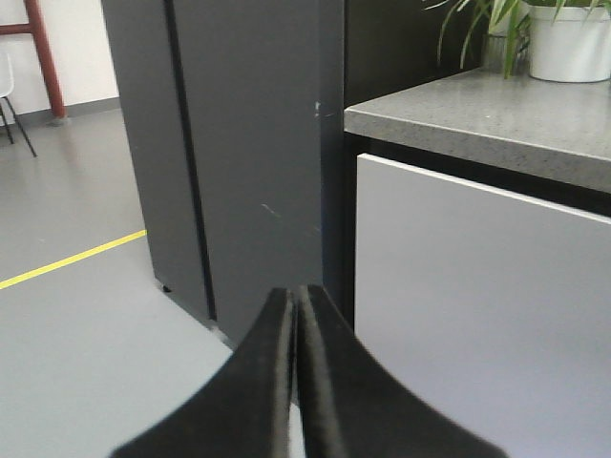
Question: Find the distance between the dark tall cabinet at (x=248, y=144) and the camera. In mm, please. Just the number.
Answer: 1023

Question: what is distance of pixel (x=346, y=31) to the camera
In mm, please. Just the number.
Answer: 825

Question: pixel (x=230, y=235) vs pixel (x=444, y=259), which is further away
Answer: pixel (x=230, y=235)

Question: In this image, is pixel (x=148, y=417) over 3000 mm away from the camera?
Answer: nope

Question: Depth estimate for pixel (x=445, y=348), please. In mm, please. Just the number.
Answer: 773

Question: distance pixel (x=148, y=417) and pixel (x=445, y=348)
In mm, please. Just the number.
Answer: 811

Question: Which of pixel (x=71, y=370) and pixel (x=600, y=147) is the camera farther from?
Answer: pixel (x=71, y=370)

